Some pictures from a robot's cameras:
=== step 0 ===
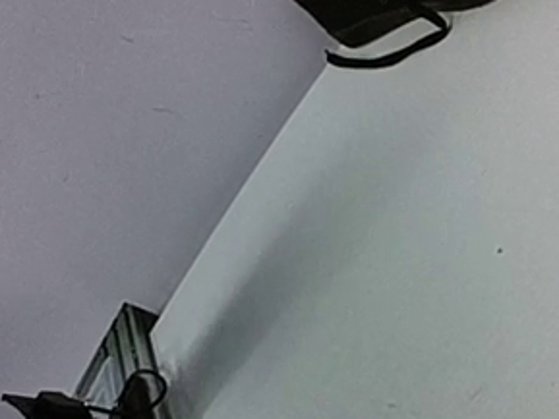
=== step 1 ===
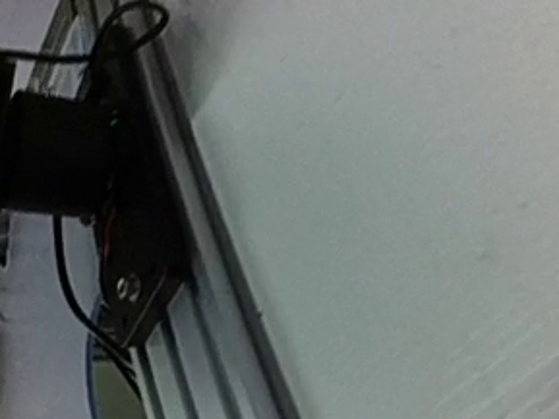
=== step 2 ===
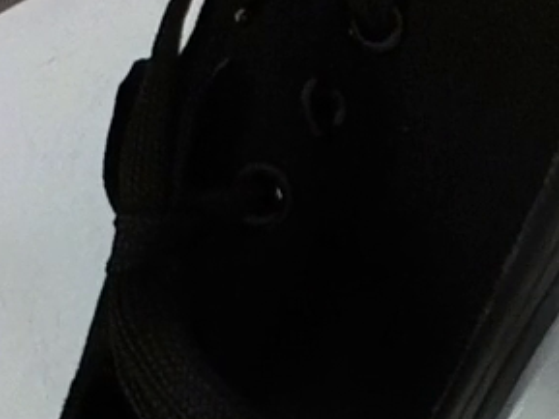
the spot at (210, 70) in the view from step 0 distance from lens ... 65.9cm
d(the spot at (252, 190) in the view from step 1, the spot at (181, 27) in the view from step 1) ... 13.7cm
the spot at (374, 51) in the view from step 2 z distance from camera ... 10.1cm
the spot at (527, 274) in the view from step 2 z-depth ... 9.4cm
